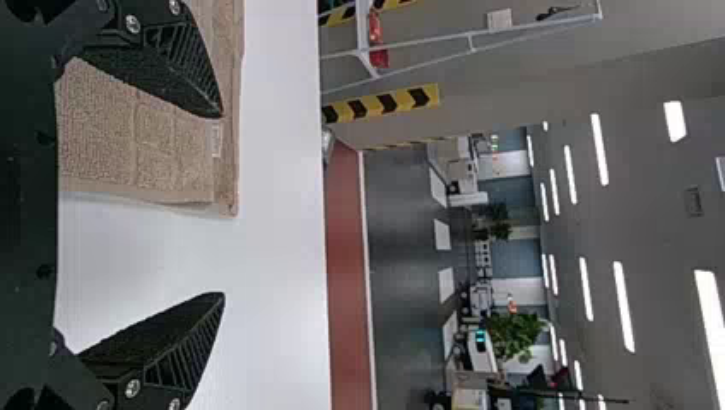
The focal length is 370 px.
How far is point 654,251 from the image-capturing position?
4.21 metres

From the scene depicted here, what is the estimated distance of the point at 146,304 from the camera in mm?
254

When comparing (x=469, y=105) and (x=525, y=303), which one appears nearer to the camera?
(x=469, y=105)

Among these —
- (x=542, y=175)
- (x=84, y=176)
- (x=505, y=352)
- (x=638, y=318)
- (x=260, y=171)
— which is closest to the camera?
(x=84, y=176)

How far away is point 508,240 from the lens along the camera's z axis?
11736 mm

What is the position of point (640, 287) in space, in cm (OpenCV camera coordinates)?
(349.8, 108.7, 472.3)

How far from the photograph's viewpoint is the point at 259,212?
1.238 feet

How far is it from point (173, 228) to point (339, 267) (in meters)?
2.32

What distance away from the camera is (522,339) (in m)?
8.47

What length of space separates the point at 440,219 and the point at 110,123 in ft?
23.88

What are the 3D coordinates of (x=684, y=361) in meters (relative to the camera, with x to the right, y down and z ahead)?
(3.236, 1.616, 3.765)

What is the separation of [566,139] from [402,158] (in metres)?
4.99

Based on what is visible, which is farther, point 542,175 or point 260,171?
point 542,175

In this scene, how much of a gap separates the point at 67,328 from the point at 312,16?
478 millimetres

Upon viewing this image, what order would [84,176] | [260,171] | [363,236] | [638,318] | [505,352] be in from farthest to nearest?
1. [505,352]
2. [638,318]
3. [363,236]
4. [260,171]
5. [84,176]

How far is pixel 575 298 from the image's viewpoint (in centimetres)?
851.6

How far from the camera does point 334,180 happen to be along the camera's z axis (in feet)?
8.64

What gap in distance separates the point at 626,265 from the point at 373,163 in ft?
13.45

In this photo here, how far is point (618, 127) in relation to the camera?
4892mm

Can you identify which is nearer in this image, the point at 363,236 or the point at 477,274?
the point at 363,236

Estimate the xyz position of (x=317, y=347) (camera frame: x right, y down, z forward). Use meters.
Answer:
(-0.062, 0.178, 0.455)

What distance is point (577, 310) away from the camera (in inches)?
335.57

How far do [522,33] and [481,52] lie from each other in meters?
0.23
